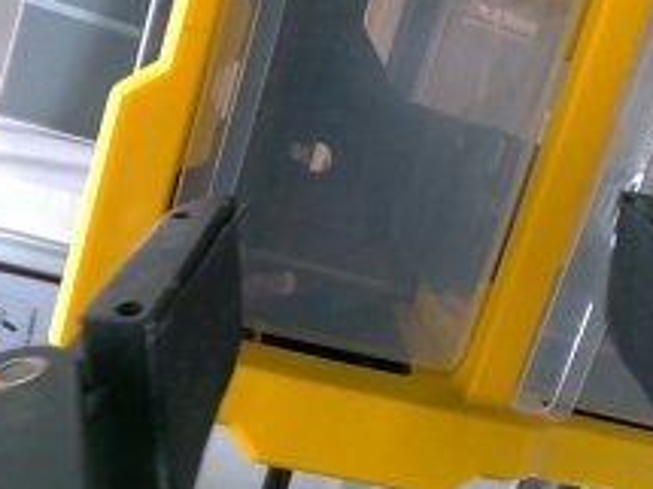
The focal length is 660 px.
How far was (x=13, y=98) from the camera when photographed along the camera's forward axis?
62.36 inches

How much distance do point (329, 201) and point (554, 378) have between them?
0.237 ft

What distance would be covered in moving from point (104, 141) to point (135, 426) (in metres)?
0.08

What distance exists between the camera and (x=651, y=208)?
93 millimetres

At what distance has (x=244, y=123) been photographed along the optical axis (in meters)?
0.15

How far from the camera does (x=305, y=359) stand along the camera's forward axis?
6.30 inches

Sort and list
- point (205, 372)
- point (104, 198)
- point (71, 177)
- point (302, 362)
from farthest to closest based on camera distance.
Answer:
point (71, 177), point (302, 362), point (104, 198), point (205, 372)

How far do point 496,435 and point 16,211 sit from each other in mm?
1179

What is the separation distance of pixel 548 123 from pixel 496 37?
2.4 centimetres

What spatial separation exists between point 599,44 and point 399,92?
0.05m

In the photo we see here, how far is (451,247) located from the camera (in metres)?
0.16

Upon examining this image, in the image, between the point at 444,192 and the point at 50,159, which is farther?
the point at 50,159

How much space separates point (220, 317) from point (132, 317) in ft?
0.07

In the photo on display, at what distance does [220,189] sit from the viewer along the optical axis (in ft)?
0.50

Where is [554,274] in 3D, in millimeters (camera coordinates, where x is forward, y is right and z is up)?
(159, 56, -7)

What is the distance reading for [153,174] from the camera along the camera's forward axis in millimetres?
139

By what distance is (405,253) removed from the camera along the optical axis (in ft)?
0.53

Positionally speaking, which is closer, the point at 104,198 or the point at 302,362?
the point at 104,198

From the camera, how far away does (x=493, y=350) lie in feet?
0.53

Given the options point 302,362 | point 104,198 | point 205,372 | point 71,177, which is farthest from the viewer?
point 71,177

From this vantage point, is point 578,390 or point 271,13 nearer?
point 271,13

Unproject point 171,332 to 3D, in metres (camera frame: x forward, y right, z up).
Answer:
(0.072, -0.017, -0.009)

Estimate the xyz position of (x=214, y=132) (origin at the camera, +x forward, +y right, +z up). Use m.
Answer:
(0.147, -0.025, 0.025)
